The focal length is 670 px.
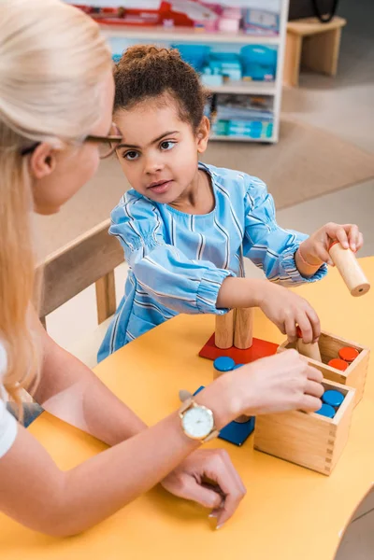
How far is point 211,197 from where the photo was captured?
1.57 metres

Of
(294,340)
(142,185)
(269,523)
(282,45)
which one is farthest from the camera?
(282,45)

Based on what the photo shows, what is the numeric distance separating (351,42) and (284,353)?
505cm

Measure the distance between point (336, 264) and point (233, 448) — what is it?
380mm

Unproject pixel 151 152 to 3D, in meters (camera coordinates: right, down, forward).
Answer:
(-0.07, -0.26, 1.36)

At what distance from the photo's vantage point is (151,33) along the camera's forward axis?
3.77 metres

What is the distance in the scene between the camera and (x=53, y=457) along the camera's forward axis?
1.05m

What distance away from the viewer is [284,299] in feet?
4.00

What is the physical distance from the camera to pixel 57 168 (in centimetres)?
90

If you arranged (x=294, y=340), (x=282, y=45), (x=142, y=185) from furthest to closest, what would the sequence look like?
(x=282, y=45) → (x=142, y=185) → (x=294, y=340)

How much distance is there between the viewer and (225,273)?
1.31 m

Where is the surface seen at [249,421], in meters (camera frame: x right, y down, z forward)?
(0.10, 0.24, 1.11)

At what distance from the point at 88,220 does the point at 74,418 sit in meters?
2.24

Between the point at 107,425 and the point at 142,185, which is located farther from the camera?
the point at 142,185

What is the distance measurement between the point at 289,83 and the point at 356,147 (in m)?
1.12

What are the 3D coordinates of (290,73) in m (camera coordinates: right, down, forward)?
(0.74, -1.47, 4.73)

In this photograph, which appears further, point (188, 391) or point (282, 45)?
point (282, 45)

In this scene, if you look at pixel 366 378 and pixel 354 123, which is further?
pixel 354 123

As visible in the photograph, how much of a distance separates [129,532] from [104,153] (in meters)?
0.55

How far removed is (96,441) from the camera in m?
1.09

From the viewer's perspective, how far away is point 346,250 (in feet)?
4.01

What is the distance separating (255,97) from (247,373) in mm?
3325

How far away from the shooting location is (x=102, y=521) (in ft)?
3.09
